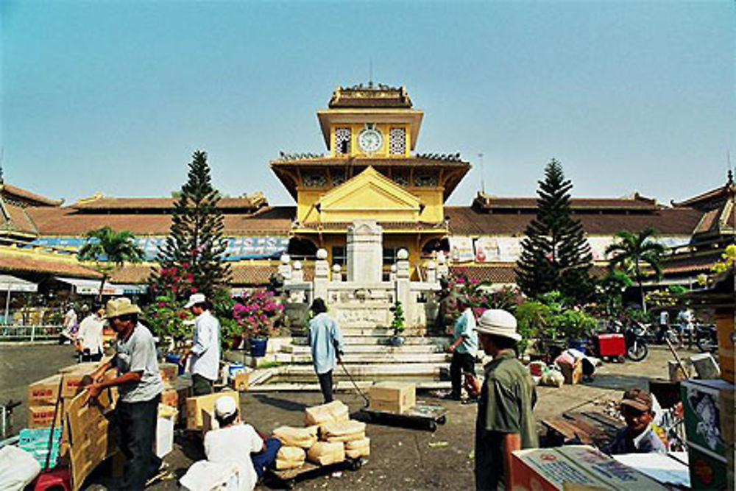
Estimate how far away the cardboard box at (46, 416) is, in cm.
371.3
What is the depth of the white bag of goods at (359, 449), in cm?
388.1
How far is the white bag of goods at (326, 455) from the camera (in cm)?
375.0
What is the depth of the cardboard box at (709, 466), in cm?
174.1
